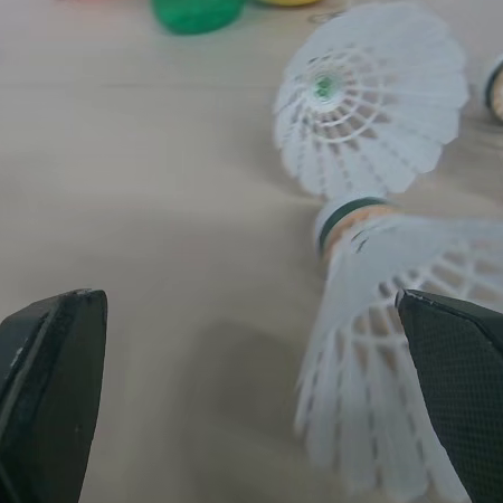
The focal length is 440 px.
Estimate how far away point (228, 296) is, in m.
0.131
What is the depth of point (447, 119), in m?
0.163
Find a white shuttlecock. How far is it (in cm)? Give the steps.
Location: (372, 94)
Opposite edges: (275, 105), (467, 92)
Span in pixels = sqrt((467 - 275)**2 + (105 - 92)**2) = 192 px
True span ~ 7.0 cm
Distance = focal length * true span / span in pixels = 440 * 7.0 / 192 = 16.0 cm
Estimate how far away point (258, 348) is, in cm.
11.6
